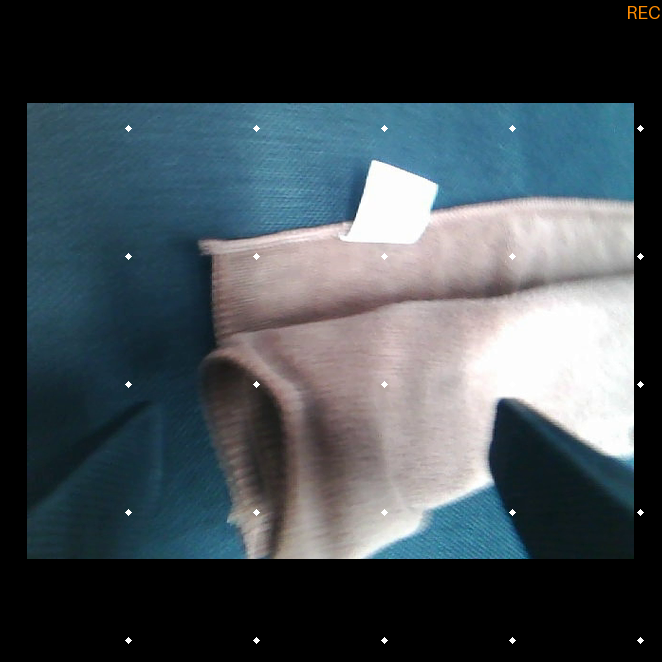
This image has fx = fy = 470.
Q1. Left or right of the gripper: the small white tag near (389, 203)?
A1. right

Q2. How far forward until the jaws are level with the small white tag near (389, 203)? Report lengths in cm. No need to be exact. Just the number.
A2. 9

